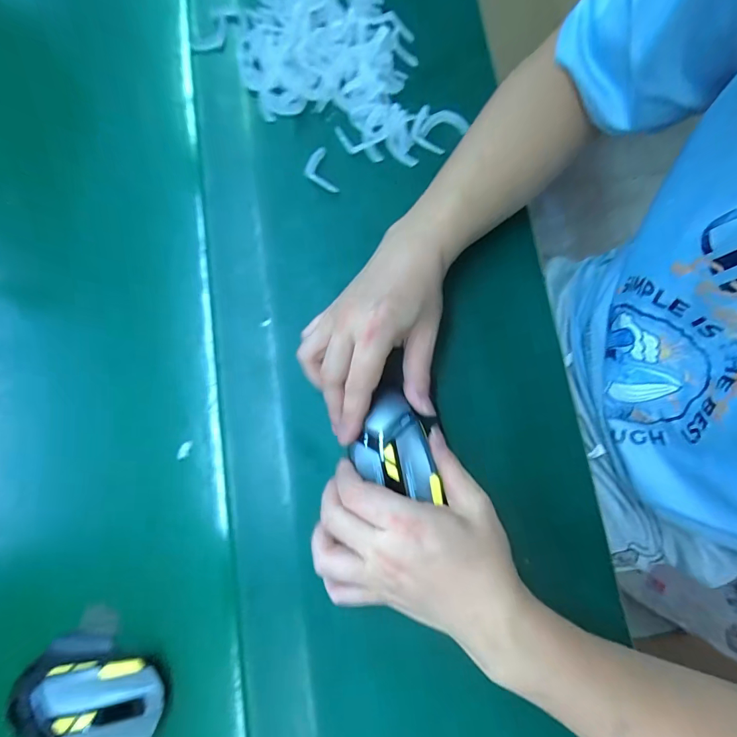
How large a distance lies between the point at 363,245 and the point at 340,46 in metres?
0.213

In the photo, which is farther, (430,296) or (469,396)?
(469,396)

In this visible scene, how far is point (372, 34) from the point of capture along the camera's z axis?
0.435 meters

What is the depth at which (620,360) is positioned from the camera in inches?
13.86

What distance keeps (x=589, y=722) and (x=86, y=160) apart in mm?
871

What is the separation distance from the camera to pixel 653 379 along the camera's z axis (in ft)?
1.121

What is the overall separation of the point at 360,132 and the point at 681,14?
24.7cm

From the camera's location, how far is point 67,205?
686mm

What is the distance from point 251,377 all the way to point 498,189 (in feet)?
0.865

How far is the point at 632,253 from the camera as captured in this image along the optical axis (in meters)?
0.352

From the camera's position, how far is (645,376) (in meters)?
0.343

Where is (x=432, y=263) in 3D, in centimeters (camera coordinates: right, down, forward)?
(5.0, -8.3, 33.7)

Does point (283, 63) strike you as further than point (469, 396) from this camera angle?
Yes

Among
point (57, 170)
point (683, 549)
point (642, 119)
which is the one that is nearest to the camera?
point (642, 119)

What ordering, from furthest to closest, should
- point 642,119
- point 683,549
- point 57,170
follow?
1. point 57,170
2. point 683,549
3. point 642,119

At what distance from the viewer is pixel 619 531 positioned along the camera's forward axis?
1.378 feet

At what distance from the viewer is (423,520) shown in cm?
26.6

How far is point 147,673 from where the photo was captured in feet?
0.985

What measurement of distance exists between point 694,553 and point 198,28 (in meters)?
0.747

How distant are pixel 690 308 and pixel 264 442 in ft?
1.078

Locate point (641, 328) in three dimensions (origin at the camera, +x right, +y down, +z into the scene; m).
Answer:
(0.208, -0.030, 0.325)

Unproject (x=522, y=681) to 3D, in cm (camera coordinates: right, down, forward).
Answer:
(9.3, 18.9, 24.8)

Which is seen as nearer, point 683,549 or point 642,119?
point 642,119
